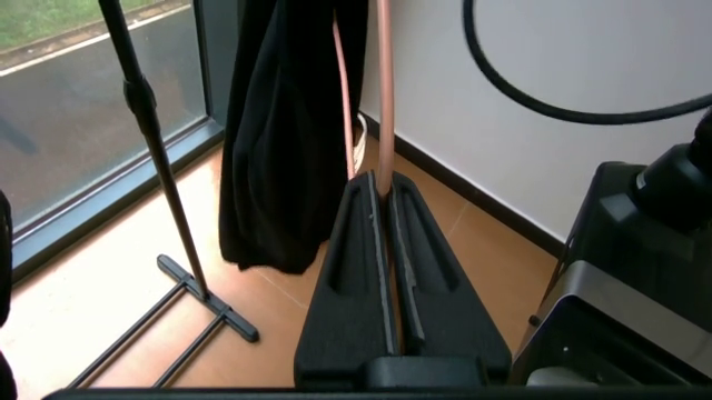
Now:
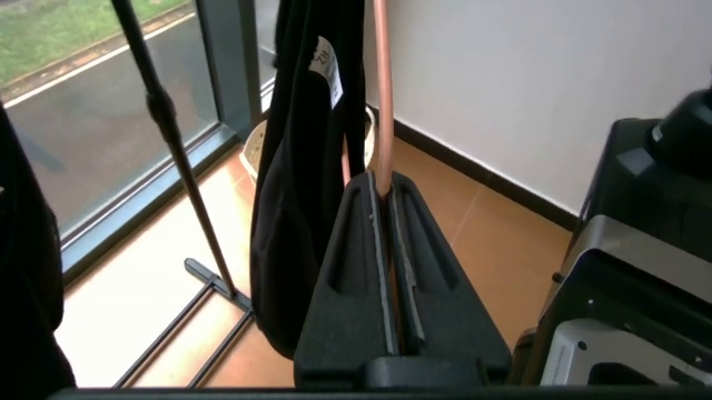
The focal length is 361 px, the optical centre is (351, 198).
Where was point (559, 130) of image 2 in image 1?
[545, 156]
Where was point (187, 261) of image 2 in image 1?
[160, 258]
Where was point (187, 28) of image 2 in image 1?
[183, 17]
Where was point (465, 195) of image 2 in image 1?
[449, 211]
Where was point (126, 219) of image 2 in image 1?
[100, 208]
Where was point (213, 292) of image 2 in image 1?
[184, 292]
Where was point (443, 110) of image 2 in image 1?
[434, 125]
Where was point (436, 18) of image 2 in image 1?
[435, 34]
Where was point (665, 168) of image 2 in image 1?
[647, 217]
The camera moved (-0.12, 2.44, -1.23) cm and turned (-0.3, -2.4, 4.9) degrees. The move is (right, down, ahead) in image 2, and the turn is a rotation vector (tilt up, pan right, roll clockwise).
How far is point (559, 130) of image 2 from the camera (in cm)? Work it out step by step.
Match in image 1: (545, 156)
Lens distortion: small
Corrected for the turn = (545, 156) rotated by (0.3, 2.4, -4.9) degrees = (561, 136)
Shift in y = 136 - 130 = 6 px, too small to triangulate
Estimated depth ~ 129.9 cm
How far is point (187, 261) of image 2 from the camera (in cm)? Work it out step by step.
Match in image 1: (160, 258)
Lens distortion: small
Corrected for the turn = (160, 258) rotated by (0.3, 2.4, -4.9) degrees = (185, 270)
Shift in y = 270 - 261 = 9 px, too small to triangulate
Estimated depth ~ 120.3 cm
